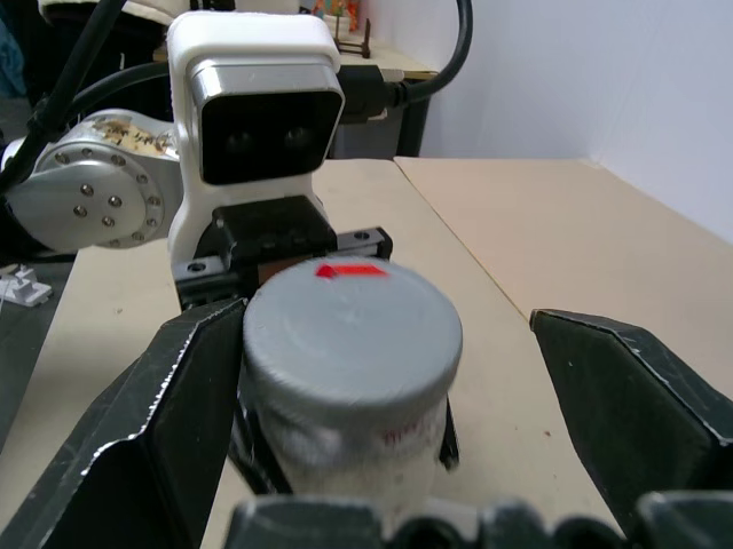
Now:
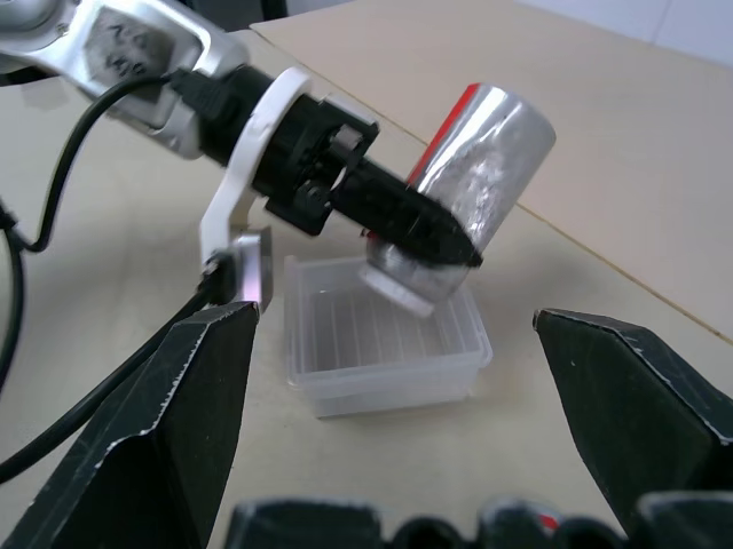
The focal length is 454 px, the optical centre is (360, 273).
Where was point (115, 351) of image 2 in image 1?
hidden
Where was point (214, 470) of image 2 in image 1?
on the gripper
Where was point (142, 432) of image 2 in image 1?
on the gripper
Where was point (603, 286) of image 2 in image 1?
out of view
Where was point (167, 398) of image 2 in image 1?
on the gripper
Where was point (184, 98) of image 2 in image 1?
moved
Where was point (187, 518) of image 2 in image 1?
on the gripper
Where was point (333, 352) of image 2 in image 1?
out of view
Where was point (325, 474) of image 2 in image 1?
out of view
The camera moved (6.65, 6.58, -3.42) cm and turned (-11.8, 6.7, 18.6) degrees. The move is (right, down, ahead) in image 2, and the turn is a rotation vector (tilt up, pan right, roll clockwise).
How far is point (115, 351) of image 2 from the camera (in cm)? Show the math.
Match in image 1: hidden, so can't triangulate
Depth ≈ 28.1 cm
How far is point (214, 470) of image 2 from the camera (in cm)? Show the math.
Match in image 1: it moves with the camera, so can't triangulate
Depth ≈ 7.4 cm
